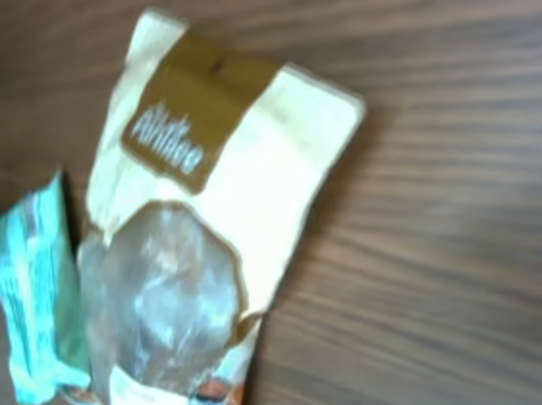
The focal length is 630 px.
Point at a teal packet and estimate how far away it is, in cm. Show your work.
Location: (22, 236)
Edges: (19, 202), (50, 398)
Apparent span = √((50 − 19)² + (398 − 202)²) = 198 px
Physical span ≈ 11.9 cm
Depth = focal length × physical span / apparent span = 630 × 11.9 / 198 = 37.9 cm
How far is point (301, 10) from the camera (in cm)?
28.3
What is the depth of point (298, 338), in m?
0.305
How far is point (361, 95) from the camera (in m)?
0.272
